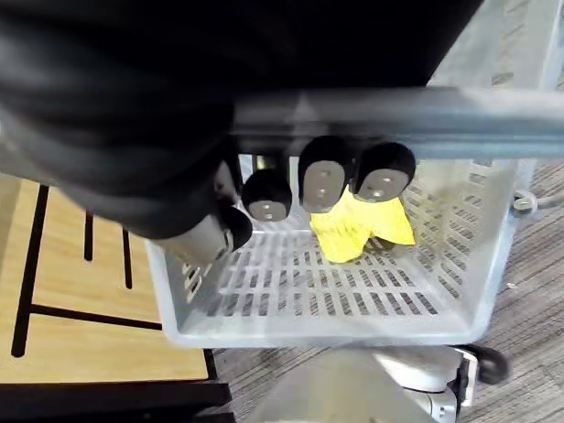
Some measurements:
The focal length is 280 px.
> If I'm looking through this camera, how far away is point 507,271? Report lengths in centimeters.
Approximately 58.1 centimeters.
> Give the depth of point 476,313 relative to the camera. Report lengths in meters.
Close to 0.236 meters.
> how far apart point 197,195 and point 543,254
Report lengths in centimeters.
Straight line: 71.9 centimeters.
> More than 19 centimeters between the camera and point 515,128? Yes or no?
no
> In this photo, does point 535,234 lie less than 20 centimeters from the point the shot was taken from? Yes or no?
no
